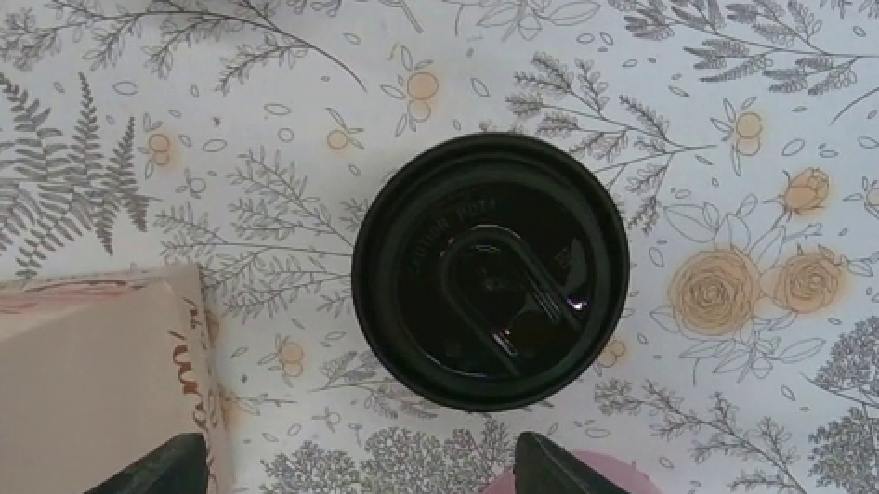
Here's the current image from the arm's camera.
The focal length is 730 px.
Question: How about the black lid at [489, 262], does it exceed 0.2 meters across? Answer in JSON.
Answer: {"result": false}

